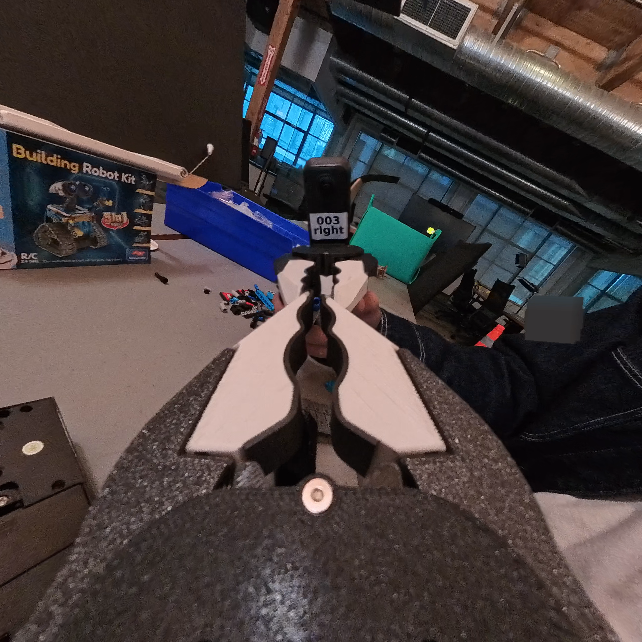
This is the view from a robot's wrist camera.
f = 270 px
| the tabletop at (87,333) camera range | 0.25 meters |
| camera range to the spot at pixel (525,110) | 2.89 meters |
| 3D distance between the tabletop at (87,333) and the spot at pixel (474,83) | 4.10 meters |
| range to the spot at pixel (576,466) | 0.34 meters |
